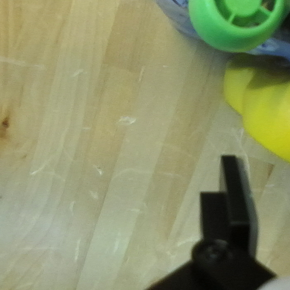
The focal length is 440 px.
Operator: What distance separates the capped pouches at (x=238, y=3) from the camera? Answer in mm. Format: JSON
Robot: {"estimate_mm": 143}
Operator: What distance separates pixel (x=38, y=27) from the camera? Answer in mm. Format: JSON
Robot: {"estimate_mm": 294}
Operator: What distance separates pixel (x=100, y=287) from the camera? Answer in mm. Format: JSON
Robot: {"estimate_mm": 355}
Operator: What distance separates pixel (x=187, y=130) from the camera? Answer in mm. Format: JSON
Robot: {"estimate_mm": 312}
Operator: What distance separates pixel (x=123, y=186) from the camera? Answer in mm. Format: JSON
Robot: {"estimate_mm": 327}
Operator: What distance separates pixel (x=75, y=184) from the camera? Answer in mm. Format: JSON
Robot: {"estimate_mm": 327}
